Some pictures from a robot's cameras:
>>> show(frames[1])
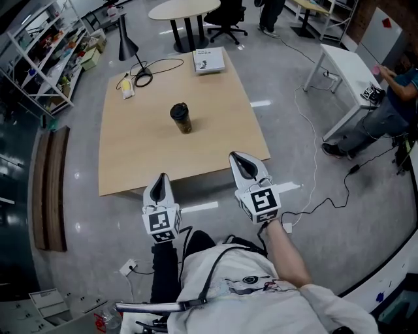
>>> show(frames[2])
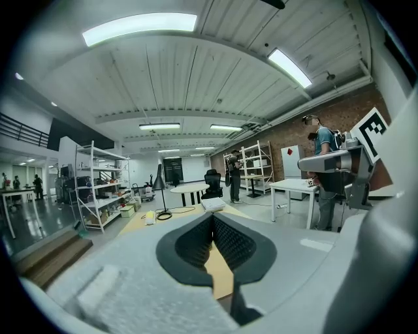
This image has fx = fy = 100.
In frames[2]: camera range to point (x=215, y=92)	1.90 meters
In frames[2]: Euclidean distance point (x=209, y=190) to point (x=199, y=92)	2.52 meters
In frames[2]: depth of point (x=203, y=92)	1.88 meters
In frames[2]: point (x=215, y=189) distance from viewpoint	2.75 meters
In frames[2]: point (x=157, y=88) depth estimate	1.53 meters
